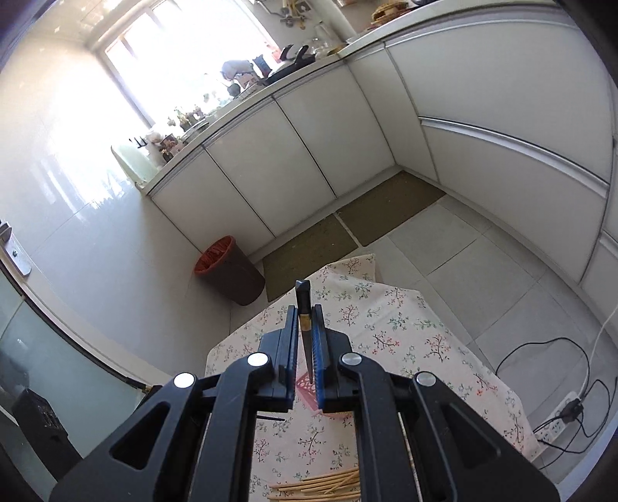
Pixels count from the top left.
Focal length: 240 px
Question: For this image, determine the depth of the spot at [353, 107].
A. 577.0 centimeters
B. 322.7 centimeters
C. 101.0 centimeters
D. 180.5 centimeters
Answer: C

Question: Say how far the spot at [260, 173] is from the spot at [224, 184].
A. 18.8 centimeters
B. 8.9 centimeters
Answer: A

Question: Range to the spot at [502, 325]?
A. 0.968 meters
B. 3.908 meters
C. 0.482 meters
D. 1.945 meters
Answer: C

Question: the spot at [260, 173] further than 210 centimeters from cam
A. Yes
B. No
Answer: B

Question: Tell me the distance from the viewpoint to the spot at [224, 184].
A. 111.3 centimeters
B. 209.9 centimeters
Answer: A

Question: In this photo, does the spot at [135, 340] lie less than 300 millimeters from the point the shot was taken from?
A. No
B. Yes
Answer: A

